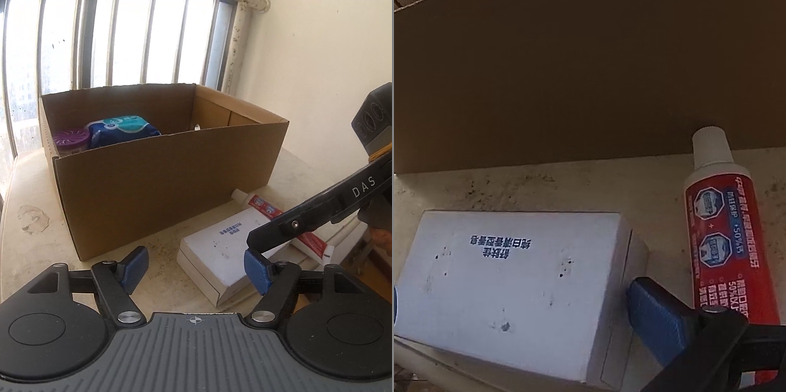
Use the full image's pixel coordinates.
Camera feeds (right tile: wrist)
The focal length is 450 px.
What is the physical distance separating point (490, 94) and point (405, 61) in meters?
0.038

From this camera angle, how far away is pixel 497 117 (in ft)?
0.653

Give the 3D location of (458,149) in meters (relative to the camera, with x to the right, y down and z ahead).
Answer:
(-0.069, -0.025, 0.233)

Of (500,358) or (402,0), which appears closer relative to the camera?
(500,358)

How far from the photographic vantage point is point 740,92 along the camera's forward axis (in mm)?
158

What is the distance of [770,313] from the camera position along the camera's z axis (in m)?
0.139

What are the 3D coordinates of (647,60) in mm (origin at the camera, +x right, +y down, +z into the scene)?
(21, -47, 152)

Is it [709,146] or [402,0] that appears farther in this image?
[402,0]

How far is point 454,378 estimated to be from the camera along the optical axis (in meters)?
0.190

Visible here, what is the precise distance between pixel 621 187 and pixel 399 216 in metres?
0.141

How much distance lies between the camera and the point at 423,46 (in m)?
0.159

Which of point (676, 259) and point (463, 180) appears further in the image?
point (463, 180)

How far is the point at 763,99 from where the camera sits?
0.160 metres

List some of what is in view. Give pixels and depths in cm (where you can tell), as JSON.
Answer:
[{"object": "white carton", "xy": [516, 284]}, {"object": "red toothpaste tube", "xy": [730, 241], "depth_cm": 14.9}, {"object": "open cardboard box", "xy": [639, 52], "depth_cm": 14.9}]

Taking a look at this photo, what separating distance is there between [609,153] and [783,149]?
0.081 metres

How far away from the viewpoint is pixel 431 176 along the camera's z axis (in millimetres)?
264

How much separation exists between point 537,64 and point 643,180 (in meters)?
0.073

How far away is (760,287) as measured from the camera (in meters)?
0.142
